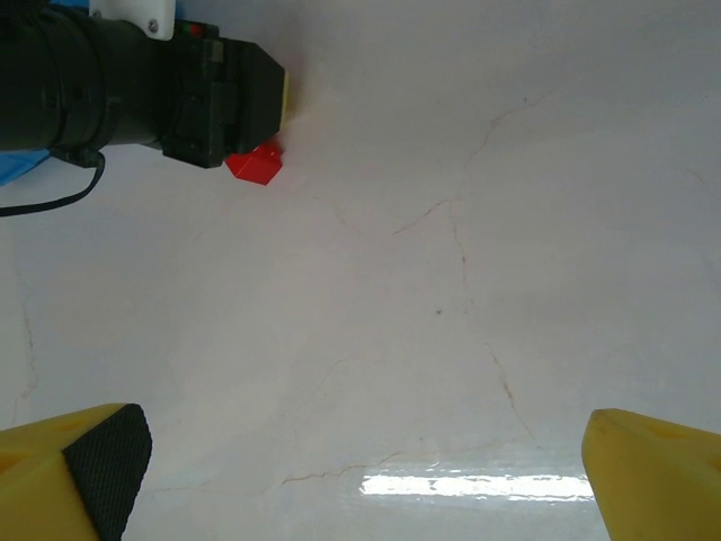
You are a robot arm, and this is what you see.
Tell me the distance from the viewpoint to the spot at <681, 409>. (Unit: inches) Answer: About 7.9 in
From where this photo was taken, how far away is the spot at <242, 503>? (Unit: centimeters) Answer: About 32.4 cm
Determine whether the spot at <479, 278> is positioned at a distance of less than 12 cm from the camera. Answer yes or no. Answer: No
